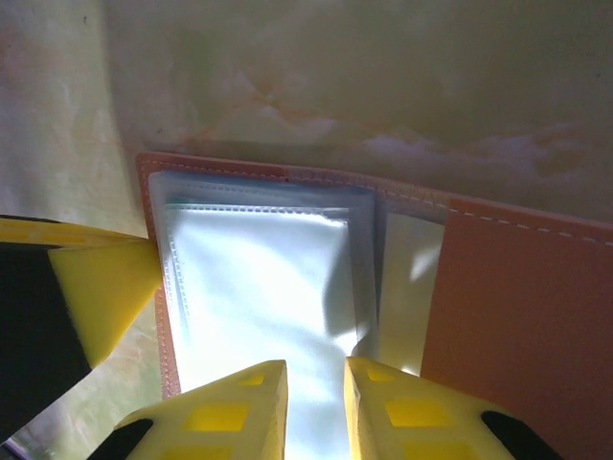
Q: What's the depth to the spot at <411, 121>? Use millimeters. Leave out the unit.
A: 80
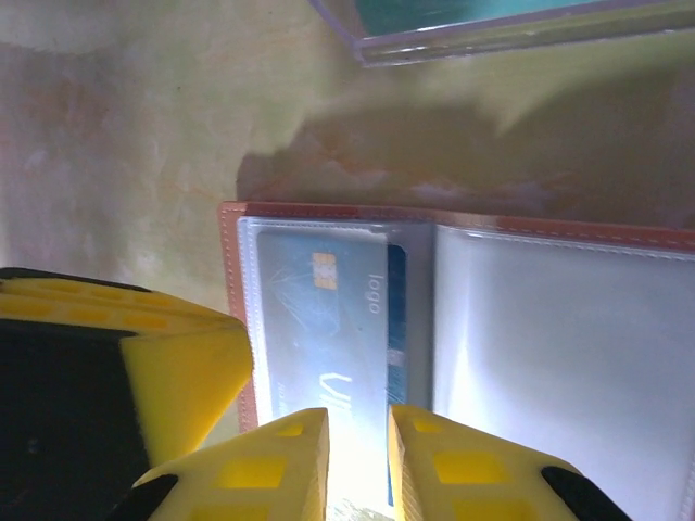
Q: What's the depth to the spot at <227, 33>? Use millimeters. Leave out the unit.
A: 142
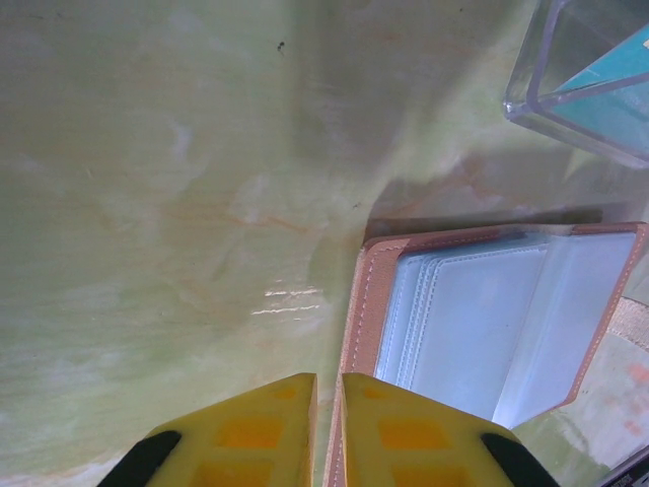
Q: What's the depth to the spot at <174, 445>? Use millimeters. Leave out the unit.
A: 60
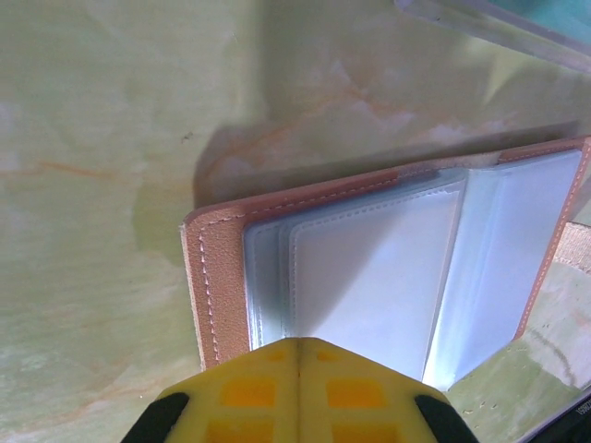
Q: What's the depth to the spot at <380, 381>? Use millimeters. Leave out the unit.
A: 68
